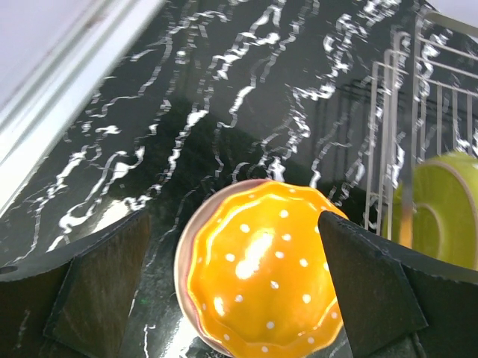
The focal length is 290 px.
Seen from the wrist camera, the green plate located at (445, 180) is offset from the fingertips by 19 cm to the right.
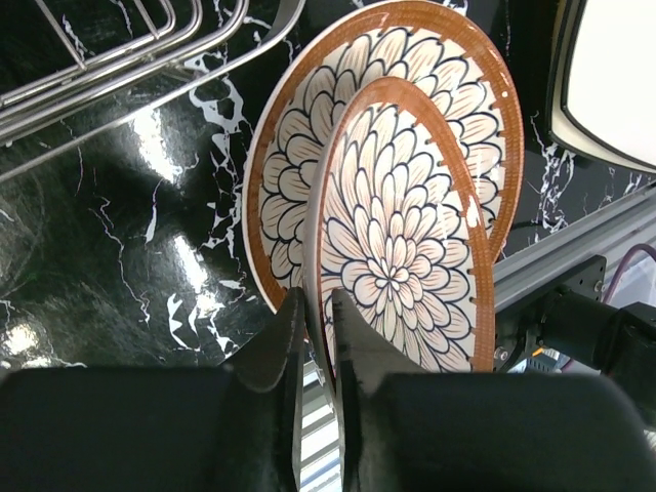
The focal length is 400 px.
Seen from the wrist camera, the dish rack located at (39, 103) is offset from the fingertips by 12 cm to the left.
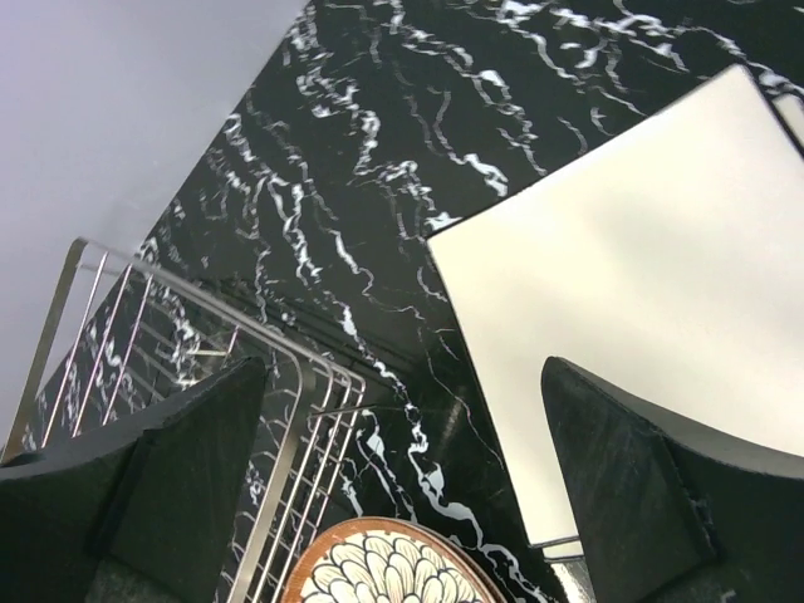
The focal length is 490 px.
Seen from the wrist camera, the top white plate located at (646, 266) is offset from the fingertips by 14 cm to the right.
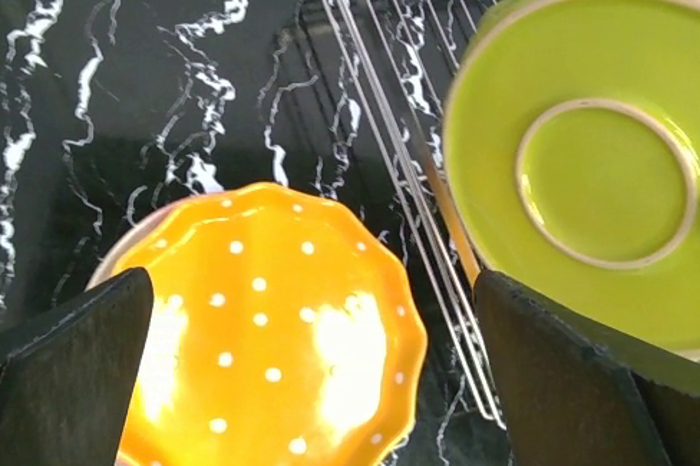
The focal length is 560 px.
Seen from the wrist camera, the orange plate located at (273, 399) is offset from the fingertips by 3 cm to the left.
